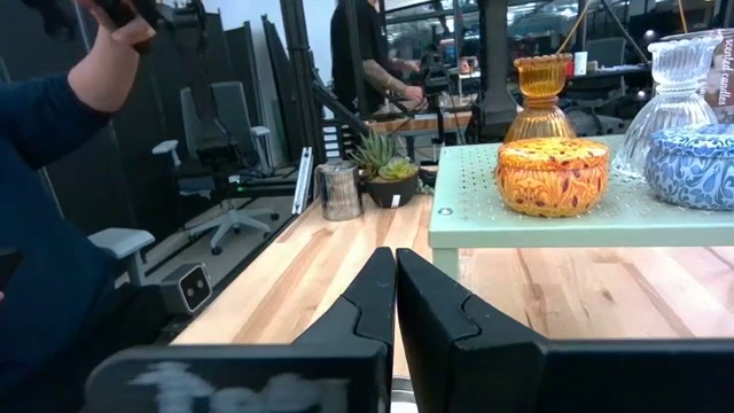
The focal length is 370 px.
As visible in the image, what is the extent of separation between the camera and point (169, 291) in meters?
0.405

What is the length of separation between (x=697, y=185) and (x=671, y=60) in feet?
0.380

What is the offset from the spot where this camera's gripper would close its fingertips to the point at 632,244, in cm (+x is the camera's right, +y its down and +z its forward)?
(13.0, 0.1, 8.8)

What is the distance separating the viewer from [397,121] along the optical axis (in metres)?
1.642

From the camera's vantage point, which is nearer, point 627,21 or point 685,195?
point 685,195

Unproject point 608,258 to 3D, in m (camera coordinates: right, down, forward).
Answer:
(0.282, 0.059, 0.436)

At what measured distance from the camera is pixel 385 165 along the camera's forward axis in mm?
671

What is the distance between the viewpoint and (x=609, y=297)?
373 mm

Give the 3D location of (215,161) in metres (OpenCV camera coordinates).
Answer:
(-0.350, -0.107, 0.827)

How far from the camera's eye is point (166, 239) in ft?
8.549

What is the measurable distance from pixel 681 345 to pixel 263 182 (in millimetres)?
883

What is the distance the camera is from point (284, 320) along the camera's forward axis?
404mm

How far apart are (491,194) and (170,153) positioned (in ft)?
8.860

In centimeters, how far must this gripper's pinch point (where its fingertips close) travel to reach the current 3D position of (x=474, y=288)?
33.4

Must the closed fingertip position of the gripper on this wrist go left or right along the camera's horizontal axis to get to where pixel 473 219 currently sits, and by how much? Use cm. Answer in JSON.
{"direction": "right", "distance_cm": 5.2}

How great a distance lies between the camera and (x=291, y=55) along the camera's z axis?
2.325ft

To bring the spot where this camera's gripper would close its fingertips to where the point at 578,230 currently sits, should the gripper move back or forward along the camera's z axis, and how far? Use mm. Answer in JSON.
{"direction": "forward", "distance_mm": 92}

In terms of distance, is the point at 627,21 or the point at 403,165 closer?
the point at 403,165

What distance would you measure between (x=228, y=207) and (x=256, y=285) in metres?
2.546

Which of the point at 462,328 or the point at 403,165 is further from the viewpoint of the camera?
the point at 403,165

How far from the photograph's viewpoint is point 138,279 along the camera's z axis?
19.43 inches

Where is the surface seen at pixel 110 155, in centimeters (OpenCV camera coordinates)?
(-152.7, -31.4, 215.0)

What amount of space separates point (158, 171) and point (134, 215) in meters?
0.348

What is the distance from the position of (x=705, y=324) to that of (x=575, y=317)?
0.337ft

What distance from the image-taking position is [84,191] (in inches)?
78.59

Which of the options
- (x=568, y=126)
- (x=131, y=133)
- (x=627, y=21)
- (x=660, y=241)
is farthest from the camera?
(x=627, y=21)

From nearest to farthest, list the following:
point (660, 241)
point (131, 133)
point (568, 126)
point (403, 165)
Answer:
point (660, 241) → point (568, 126) → point (403, 165) → point (131, 133)
